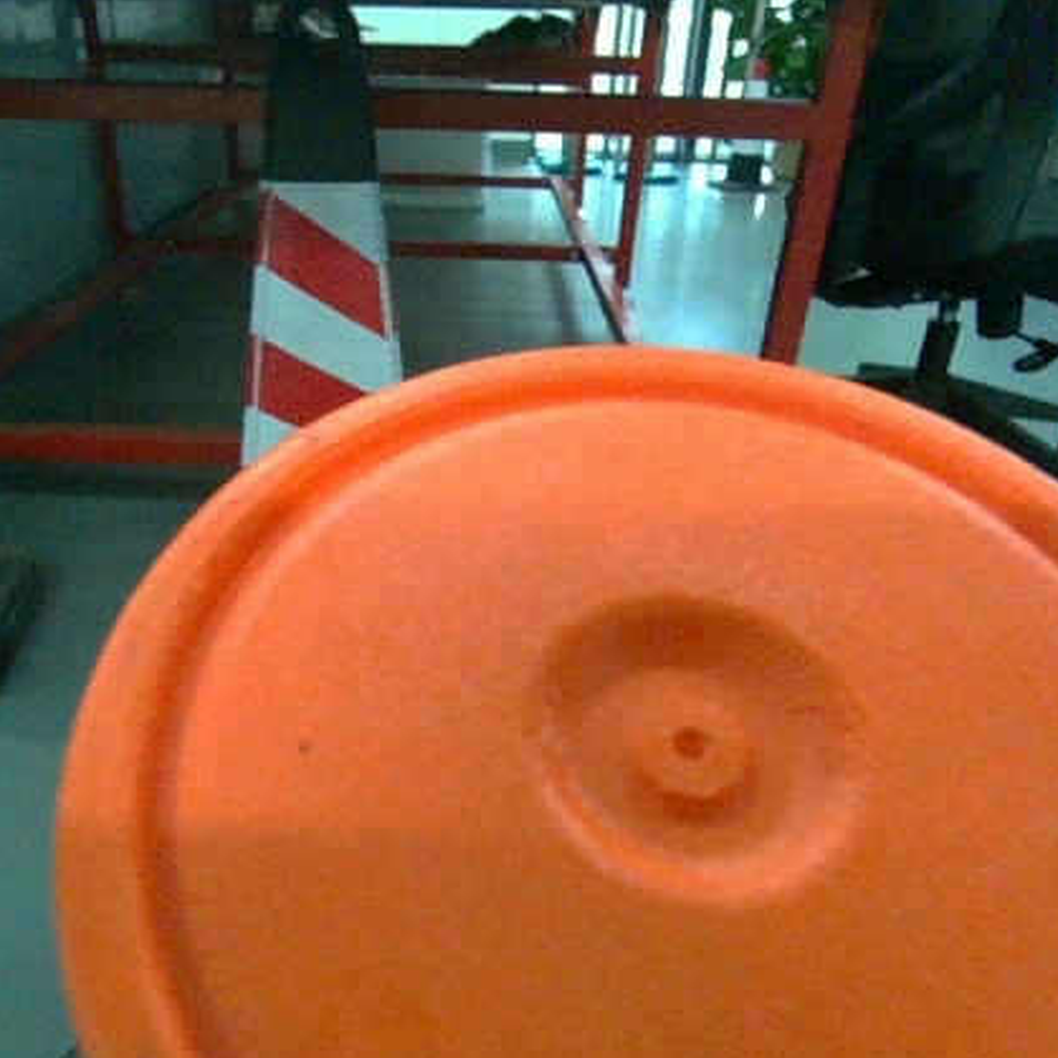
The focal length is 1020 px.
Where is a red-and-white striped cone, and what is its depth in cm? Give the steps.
Pixel: (322, 289)
Edges: (262, 229), (385, 237)
Size in the image = sqrt((385 - 262)**2 + (237 - 229)**2) = 123 px
True size ~ 11.6 cm
Depth = focal length * true size / size in the image = 1020 * 11.6 / 123 = 96.2 cm
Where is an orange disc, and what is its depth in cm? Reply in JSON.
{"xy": [641, 780], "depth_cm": 7.5}
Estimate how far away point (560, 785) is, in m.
0.08
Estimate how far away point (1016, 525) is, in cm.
7.7
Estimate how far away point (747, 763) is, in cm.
7.6
